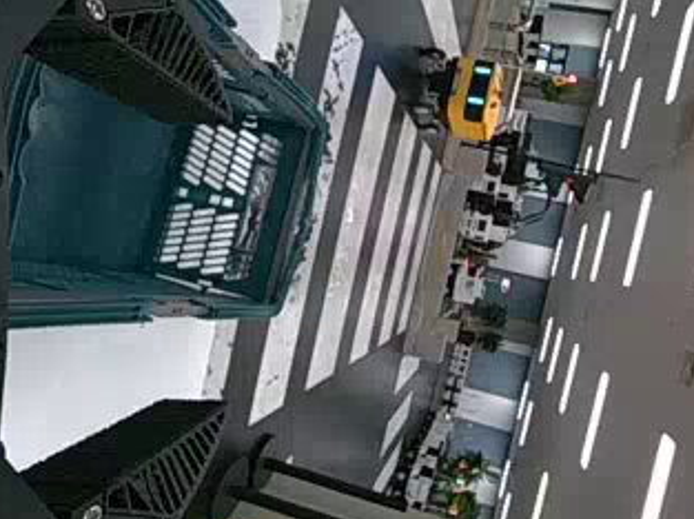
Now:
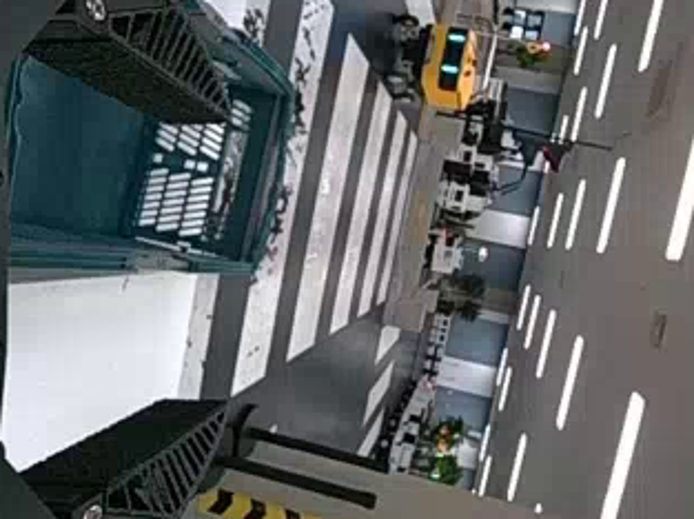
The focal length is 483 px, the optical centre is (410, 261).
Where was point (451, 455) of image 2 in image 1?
[469, 491]
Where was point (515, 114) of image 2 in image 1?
[539, 145]
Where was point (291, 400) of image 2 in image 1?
[308, 430]
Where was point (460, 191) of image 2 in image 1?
[483, 221]
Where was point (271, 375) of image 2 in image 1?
[289, 404]
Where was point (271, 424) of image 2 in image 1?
[287, 455]
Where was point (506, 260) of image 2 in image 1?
[529, 291]
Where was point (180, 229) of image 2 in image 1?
[202, 267]
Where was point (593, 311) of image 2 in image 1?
[619, 347]
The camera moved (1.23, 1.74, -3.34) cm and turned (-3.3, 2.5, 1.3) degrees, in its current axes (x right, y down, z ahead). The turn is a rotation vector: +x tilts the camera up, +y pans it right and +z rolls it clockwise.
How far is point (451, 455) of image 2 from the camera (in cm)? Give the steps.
Match in image 1: (469, 491)
Lens distortion: small
Without the rotation = (469, 491) rotated by (3.3, -2.5, -1.3) degrees = (451, 456)
Parallax in y = 456 − 455 = 1 px, too small to triangulate
Depth ≈ 1074.2 cm
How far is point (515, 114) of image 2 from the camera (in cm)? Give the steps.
Match in image 1: (539, 145)
Lens distortion: small
Without the rotation = (539, 145) rotated by (3.3, -2.5, -1.3) degrees = (516, 114)
Parallax in x = 516 − 515 = 1 px, too small to triangulate
Depth ≈ 1531.8 cm
